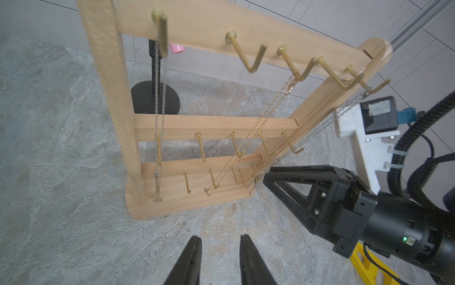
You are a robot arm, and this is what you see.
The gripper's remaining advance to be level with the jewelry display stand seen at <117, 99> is 36 mm.
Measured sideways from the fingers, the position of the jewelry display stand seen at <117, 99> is 62 mm left.
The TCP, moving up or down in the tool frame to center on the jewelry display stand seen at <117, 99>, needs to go 70 mm up.
